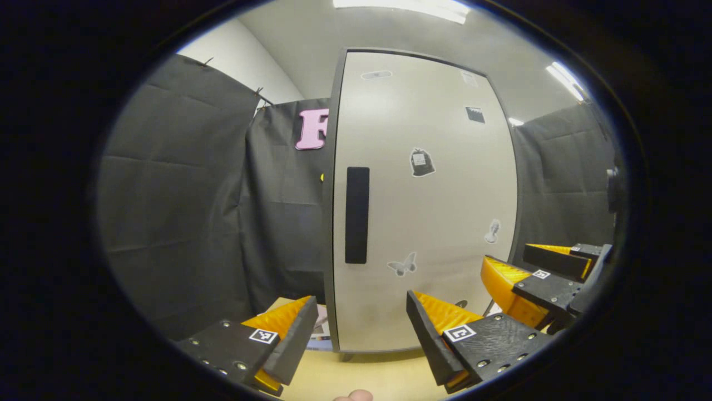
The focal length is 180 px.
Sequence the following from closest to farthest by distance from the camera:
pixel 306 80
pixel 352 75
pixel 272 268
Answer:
1. pixel 352 75
2. pixel 272 268
3. pixel 306 80

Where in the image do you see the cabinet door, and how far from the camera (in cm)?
(423, 200), 26.6 cm

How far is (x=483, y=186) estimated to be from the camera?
263mm

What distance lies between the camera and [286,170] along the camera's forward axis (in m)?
0.965

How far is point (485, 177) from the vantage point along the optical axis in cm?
26.2

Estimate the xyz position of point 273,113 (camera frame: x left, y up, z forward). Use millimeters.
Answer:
(581, 736, 1017)

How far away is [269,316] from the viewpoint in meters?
0.089

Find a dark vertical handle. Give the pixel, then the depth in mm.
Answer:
(356,215), 269 mm

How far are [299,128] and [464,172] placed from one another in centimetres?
104.6

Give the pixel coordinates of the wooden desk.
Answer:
(383, 373)

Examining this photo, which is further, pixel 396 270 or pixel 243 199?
pixel 243 199

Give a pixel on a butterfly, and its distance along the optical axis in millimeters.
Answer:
(403, 264), 275 millimeters

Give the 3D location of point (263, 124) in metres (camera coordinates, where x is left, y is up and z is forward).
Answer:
(0.635, 0.628, 1.000)

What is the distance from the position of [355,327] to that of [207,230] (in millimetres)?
859

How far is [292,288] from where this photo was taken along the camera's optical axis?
0.899 metres

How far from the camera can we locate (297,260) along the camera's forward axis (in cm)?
90.6

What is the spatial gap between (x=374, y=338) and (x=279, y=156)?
3.552ft

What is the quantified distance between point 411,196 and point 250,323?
267mm

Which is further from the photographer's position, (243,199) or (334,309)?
(243,199)

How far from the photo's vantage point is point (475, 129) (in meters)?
0.258

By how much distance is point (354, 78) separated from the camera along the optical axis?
0.256 m
